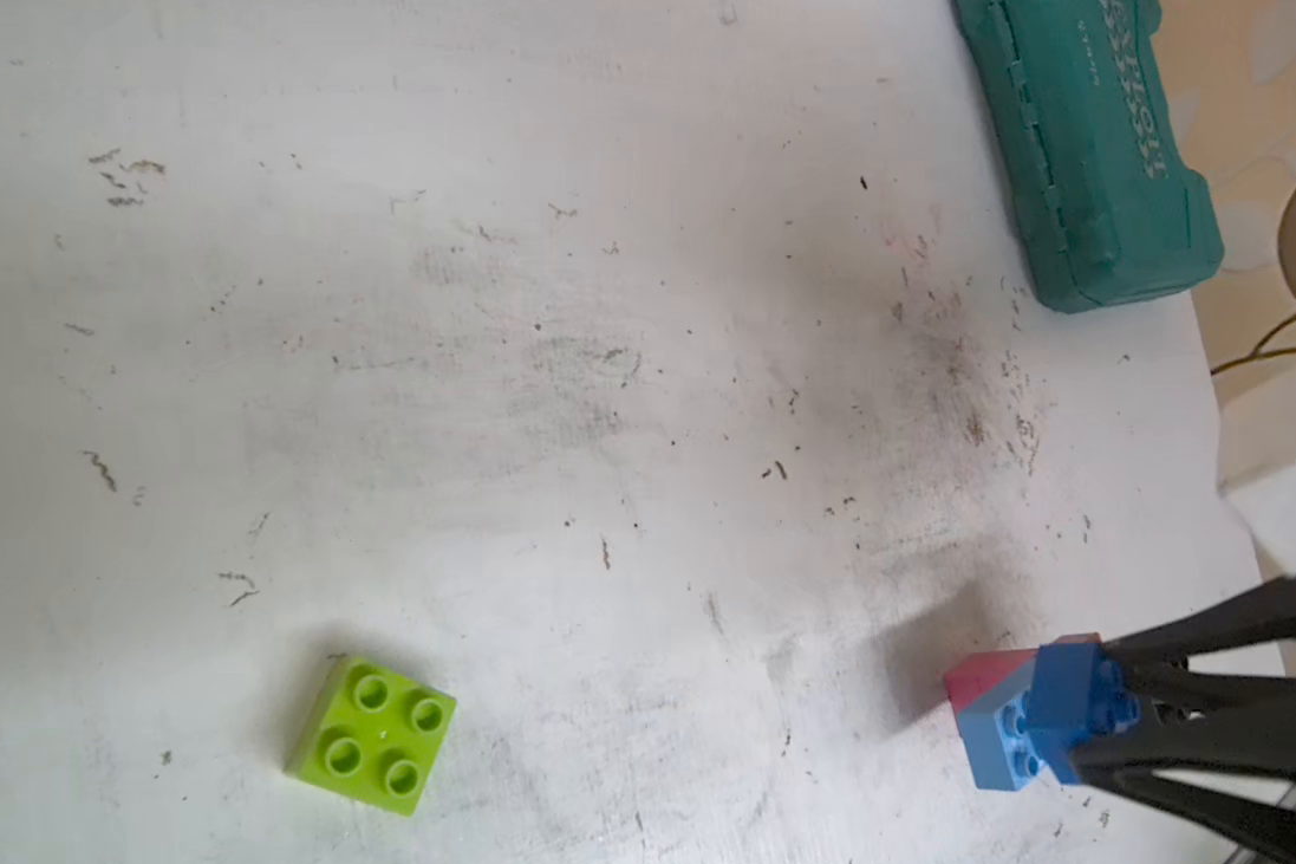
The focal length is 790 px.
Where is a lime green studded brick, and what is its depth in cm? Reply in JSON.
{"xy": [366, 753], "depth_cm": 20.8}
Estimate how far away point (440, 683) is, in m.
0.242
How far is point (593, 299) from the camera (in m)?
0.300
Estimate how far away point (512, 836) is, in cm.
24.7
